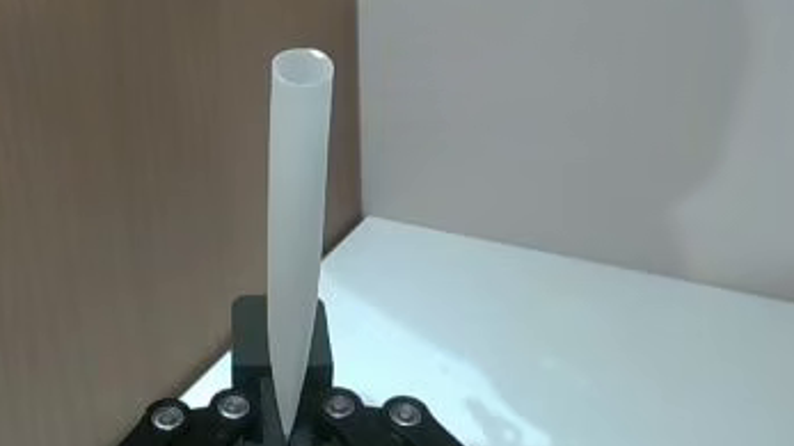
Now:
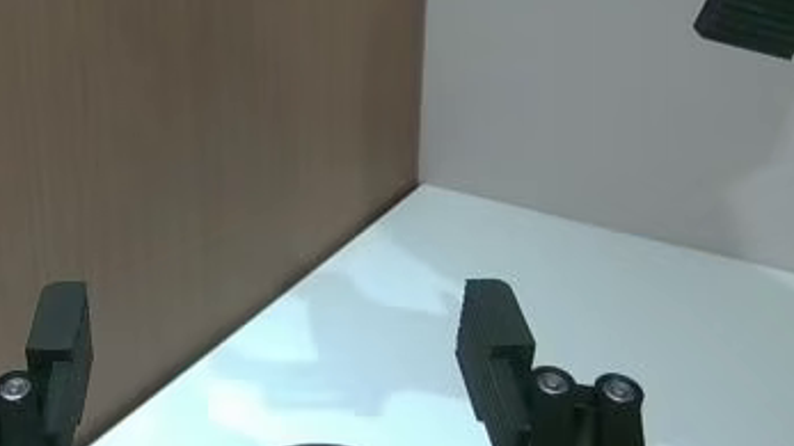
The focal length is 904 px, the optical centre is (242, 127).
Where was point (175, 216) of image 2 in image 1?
[106, 291]
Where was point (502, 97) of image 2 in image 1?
[440, 125]
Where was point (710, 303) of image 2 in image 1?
[657, 327]
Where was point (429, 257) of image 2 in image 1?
[376, 296]
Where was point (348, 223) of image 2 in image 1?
hidden
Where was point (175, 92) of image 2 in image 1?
[96, 167]
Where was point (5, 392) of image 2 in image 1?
on the gripper
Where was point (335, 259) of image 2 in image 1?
hidden
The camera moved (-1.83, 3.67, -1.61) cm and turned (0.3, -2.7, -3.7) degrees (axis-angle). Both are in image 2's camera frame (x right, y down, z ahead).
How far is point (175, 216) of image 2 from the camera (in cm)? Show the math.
Same point in image 1: (106, 291)
Lens distortion: small
Without the rotation = (106, 291) rotated by (-0.3, 2.7, 3.7) degrees = (139, 287)
Shift in y = 287 - 216 = 71 px
Pixels from centre = 287 - 127 = 160 px
Depth = (focal length * move down - pixels from centre * move ahead) / shift = (904 * 3.67 - 160 * (-1.61)) / 71 = (3317.68 - (-257.6)) / 71 = 3575.28 / 71 = 50.4 cm
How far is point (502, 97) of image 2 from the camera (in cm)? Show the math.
Same point in image 1: (440, 125)
Lens distortion: small
Without the rotation = (440, 125) rotated by (-0.3, 2.7, 3.7) degrees = (485, 144)
Shift in y = 144 - 97 = 47 px
Pixels from centre = 144 - 127 = 17 px
Depth = (focal length * move down - pixels from centre * move ahead) / shift = (904 * 3.67 - 17 * (-1.61)) / 47 = (3317.68 - (-27.37)) / 47 = 3345.05 / 47 = 71.2 cm
